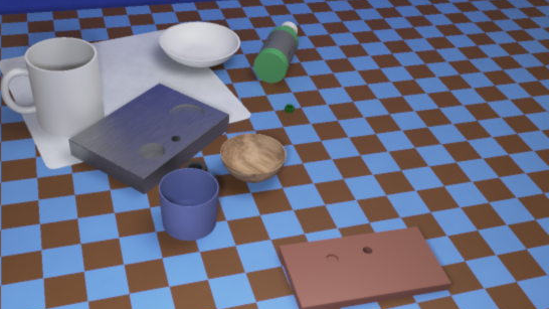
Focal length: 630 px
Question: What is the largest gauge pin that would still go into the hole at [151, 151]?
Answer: Around 0.033 meters

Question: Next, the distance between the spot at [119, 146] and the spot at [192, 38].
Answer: Around 0.321 meters

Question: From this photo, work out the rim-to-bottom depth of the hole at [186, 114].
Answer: Around 0.003 meters

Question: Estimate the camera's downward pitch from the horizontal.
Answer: Around 38°

